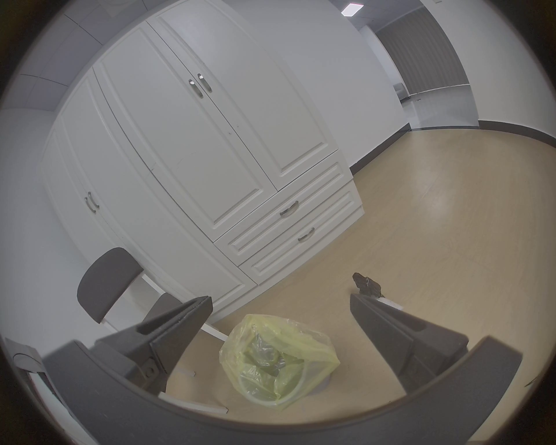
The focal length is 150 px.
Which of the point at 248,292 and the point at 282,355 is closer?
the point at 282,355

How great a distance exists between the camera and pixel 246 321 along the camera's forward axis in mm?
388

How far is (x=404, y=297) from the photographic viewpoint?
40.8cm

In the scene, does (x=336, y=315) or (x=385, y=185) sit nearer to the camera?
(x=336, y=315)

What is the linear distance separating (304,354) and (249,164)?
67.2cm

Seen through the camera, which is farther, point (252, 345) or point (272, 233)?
point (272, 233)

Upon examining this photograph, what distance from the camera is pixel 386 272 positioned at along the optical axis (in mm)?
530

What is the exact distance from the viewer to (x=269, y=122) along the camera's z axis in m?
0.58

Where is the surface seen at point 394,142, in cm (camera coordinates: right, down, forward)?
(139.2, -96.3, 138.2)

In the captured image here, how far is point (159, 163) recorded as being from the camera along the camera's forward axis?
515 millimetres

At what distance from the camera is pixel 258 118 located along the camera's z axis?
566mm

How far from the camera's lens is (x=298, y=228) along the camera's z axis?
2.557 ft

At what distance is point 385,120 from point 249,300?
2.19 metres

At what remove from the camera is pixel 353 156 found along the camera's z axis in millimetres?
1318

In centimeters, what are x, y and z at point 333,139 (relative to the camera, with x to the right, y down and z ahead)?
(27.8, -41.8, 67.1)

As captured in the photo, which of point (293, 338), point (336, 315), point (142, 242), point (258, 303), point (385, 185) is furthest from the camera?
point (385, 185)

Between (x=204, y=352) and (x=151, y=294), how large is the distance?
48.6cm

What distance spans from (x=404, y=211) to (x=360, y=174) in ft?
2.50

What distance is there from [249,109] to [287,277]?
89.4 centimetres

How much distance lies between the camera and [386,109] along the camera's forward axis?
48.42 inches

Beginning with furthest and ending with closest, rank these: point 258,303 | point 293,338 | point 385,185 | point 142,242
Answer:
point 385,185 → point 258,303 → point 142,242 → point 293,338

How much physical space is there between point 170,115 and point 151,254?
2.193ft

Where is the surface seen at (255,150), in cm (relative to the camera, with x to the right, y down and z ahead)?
(-9.7, -31.4, 61.1)
